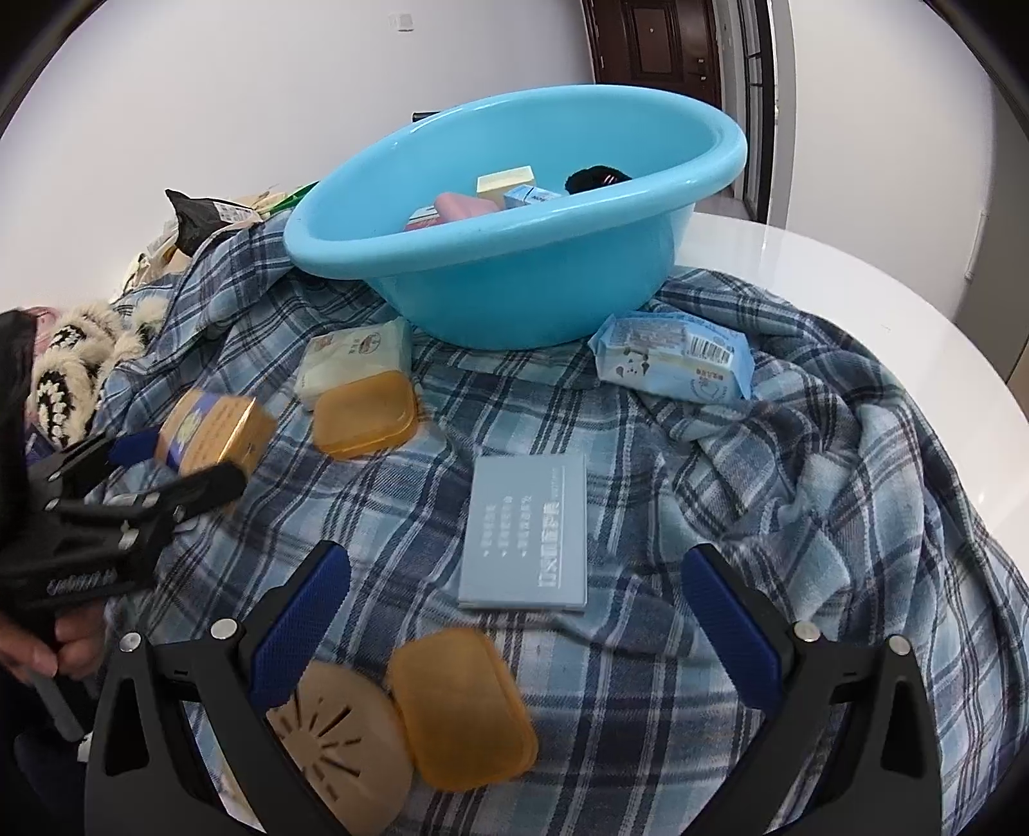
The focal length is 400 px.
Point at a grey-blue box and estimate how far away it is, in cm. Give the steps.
Pixel: (523, 558)
Edge pixels: (465, 530), (585, 532)
Apparent size = sqrt((585 - 465)^2 + (532 - 530)^2) = 120 px
True size ≈ 4.5 cm
Distance = focal length * true size / apparent size = 400 * 4.5 / 120 = 15.0 cm
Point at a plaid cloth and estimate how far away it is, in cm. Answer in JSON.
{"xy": [827, 489], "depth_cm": 10.9}
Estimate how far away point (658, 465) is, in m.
0.16
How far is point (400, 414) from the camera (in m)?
0.20
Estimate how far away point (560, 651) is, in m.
0.13
